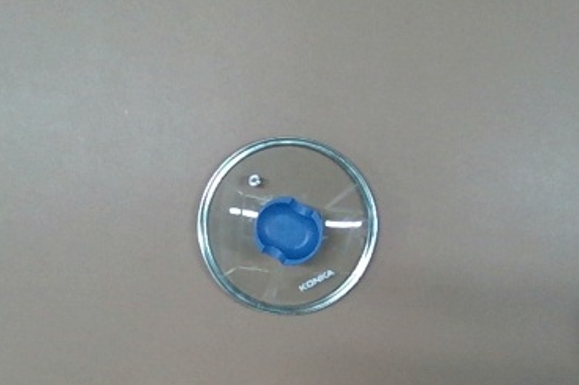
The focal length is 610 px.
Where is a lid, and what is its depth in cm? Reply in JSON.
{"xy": [287, 217], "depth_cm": 53.7}
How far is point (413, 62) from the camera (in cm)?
57.6
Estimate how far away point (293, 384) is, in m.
0.613
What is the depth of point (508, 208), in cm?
59.2
